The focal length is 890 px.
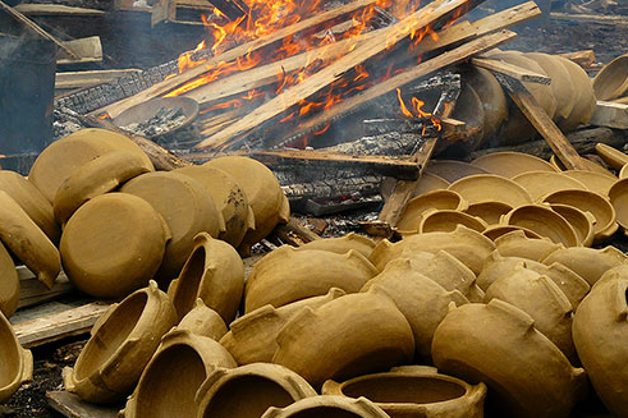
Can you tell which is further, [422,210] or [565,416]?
[422,210]

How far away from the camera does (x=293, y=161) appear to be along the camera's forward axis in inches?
275

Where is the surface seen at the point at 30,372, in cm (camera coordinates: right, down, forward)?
(-122, 70, 380)

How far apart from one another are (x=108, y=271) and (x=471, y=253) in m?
1.94

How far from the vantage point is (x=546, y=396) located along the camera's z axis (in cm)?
328

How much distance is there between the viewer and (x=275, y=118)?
7.42m

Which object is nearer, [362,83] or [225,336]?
[225,336]

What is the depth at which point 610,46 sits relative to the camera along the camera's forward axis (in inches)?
596

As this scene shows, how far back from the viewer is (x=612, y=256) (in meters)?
4.14

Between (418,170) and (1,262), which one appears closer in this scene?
(1,262)

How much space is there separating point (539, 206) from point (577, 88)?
3.23m

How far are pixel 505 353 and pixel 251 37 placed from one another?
623 cm

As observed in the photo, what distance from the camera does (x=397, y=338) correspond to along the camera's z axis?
336cm

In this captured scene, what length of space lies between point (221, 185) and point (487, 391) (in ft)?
8.29

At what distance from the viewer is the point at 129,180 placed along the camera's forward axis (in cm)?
519

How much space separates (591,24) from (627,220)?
32.8 feet

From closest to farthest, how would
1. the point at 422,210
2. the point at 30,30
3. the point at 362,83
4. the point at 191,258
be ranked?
the point at 191,258, the point at 422,210, the point at 362,83, the point at 30,30

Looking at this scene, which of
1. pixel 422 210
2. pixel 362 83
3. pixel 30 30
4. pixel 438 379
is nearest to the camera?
pixel 438 379

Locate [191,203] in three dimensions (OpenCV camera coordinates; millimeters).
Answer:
(-691, -29, 5001)

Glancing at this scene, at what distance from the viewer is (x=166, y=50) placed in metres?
13.2

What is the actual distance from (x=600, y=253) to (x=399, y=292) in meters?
1.09

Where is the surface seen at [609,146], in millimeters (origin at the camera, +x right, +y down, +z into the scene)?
(2976, -631, 9027)

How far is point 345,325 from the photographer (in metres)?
3.27
